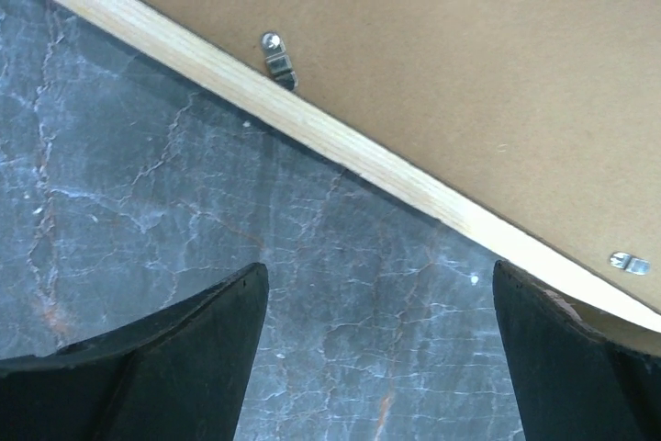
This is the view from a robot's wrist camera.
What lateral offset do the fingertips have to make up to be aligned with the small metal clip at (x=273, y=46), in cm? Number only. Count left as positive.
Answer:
4.0
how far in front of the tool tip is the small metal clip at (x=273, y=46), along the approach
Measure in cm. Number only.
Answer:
6.7
